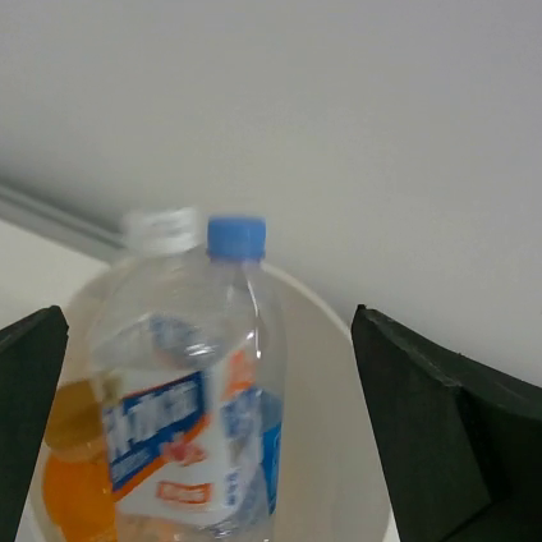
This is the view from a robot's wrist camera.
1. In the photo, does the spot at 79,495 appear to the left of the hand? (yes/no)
Yes.
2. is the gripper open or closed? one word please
open
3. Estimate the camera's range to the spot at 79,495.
In this image, the depth of the spot at 79,495 is roughly 9.2 inches.
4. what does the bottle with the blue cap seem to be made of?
clear plastic
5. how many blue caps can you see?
just one
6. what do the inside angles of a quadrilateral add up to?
they add up to 360 degrees.
